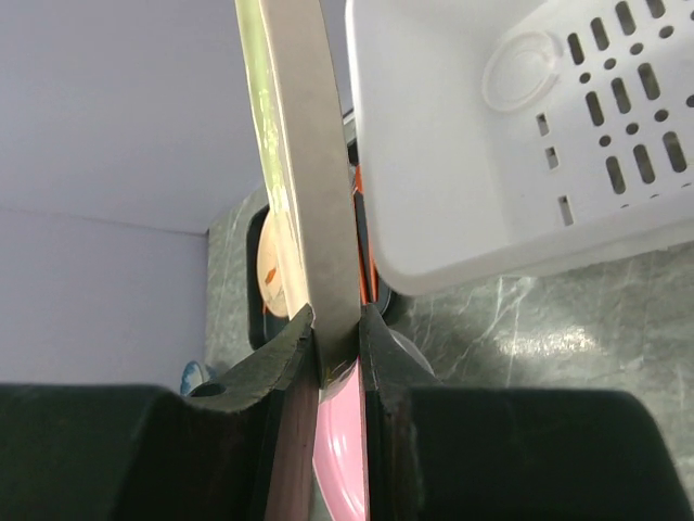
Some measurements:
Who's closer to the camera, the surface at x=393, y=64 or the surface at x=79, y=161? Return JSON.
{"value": "surface at x=393, y=64"}

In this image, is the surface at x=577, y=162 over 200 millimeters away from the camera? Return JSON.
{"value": true}

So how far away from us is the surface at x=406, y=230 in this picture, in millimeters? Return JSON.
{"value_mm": 289}

